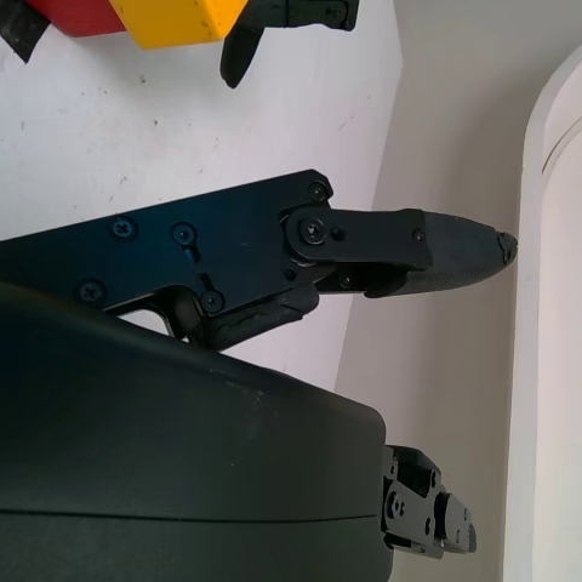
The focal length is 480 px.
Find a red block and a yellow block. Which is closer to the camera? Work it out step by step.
Red block: pixel (75, 21), depth ~ 21.9 cm
Yellow block: pixel (157, 23), depth ~ 19.8 cm
Depths: 19.8 < 21.9
Closer: yellow block
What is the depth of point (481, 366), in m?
0.654
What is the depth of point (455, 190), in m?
0.759
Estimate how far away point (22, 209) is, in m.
0.219
